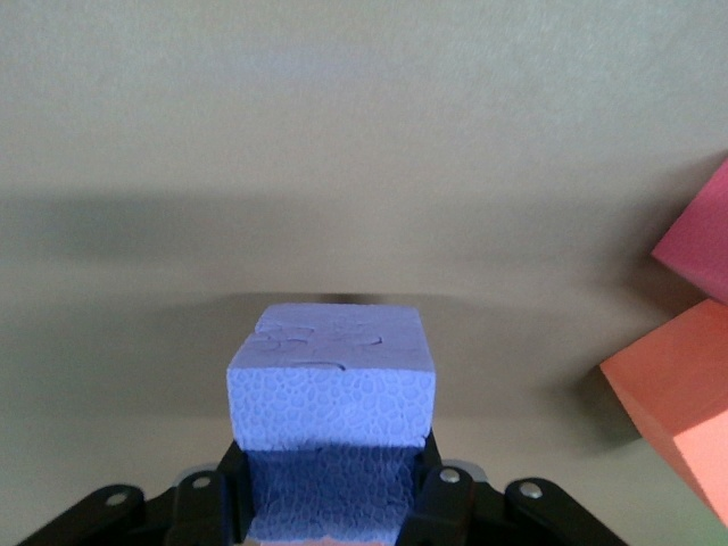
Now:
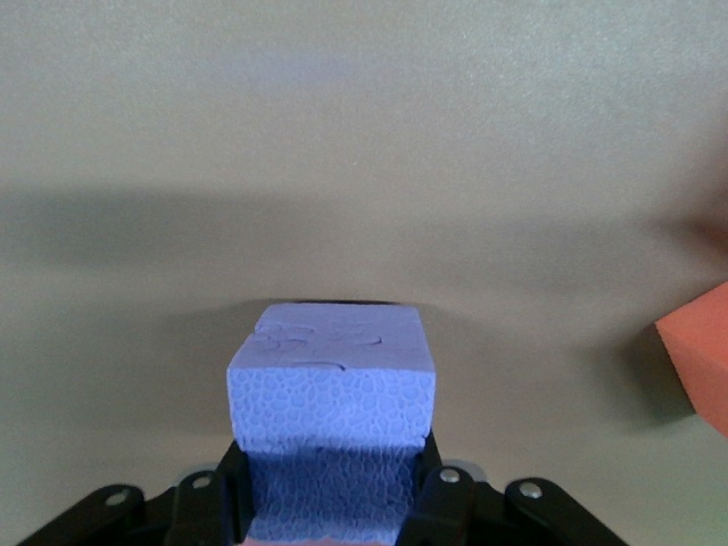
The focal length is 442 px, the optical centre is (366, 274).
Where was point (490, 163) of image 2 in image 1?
[449, 242]
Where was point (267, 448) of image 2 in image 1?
moved
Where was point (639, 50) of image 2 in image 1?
[567, 147]
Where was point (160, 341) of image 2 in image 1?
[181, 397]
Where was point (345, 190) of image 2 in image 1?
[328, 270]
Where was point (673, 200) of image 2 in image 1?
[607, 264]
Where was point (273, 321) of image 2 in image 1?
moved
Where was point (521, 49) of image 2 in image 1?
[468, 152]
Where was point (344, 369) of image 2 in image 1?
moved
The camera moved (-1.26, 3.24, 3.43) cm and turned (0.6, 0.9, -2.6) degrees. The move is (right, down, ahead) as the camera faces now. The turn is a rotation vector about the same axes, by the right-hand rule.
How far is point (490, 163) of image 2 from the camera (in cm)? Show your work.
Match in image 1: (449, 242)
Lens distortion: small
Corrected for the turn = (449, 242) rotated by (-0.6, -0.9, 2.6) degrees = (443, 250)
Parallax in y = 250 − 163 = 87 px
Pixels from centre = 250 − 274 = -24 px
Depth = (focal length × move down − pixels from centre × move ahead) / parallax = (442 × 3.24 − (-24) × 3.43) / 87 = (1432.08 − (-82.32)) / 87 = 1514.4 / 87 = 17.4 cm
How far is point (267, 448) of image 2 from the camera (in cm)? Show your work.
Match in image 1: it moved, so can't triangulate
Estimated depth ≈ 12.3 cm
